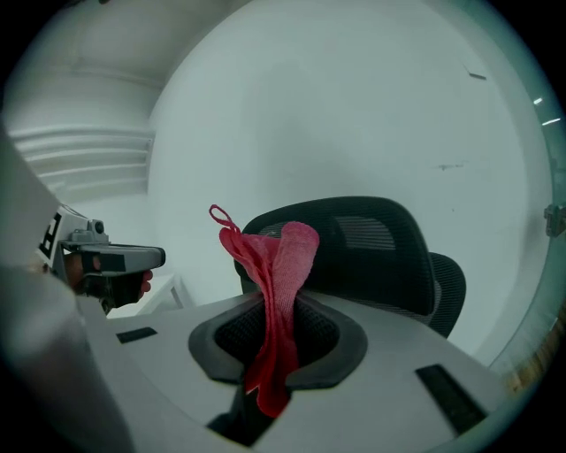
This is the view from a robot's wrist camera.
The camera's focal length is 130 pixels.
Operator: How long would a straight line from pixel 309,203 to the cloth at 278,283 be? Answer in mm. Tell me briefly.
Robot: 169 mm
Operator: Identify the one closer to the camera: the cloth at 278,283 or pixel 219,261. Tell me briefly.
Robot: The cloth at 278,283 is closer to the camera.
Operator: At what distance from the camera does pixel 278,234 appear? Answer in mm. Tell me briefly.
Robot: Around 254 mm.
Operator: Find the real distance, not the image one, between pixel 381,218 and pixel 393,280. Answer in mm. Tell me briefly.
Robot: About 77 mm, straight-line.
